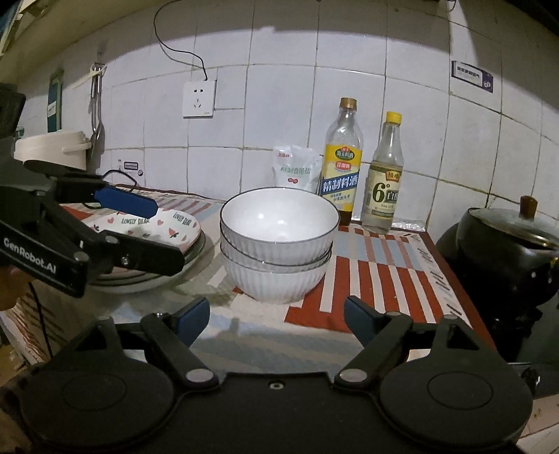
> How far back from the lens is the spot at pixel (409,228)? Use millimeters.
approximately 548 mm
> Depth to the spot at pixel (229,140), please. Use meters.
approximately 0.582 m
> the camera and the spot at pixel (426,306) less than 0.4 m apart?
yes
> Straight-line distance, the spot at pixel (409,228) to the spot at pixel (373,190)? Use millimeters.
approximately 150 mm
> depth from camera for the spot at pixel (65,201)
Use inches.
approximately 6.1 in
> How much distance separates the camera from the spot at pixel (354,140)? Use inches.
approximately 18.3 in
